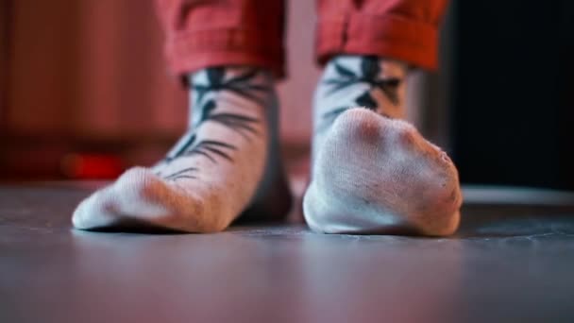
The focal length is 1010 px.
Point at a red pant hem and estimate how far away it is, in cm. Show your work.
Location: (225, 50)
Endpoints: (165, 50), (282, 51)
Apparent size = √((282 - 165)² + (51 - 50)²) = 117 px
Physical size ≈ 10.5 cm
Distance = focal length · physical size / apparent size = 1010 · 10.5 / 117 = 90.6 cm
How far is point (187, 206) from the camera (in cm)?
75.8
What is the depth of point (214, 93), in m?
0.908
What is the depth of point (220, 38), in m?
0.894
